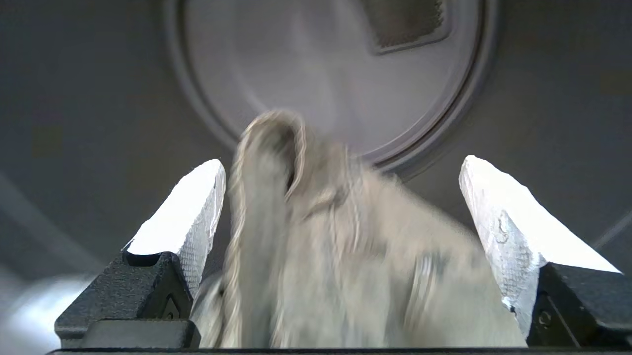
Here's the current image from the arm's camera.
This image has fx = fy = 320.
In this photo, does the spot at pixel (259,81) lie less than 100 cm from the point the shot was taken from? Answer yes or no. yes
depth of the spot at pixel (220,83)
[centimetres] roughly 73.9 cm
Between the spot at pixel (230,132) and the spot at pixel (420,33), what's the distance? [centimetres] roughly 46.9 cm
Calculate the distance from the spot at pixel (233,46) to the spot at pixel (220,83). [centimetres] roughly 8.8 cm
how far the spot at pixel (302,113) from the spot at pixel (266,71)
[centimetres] roughly 12.6 cm
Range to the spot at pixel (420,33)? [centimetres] roughly 65.6 cm
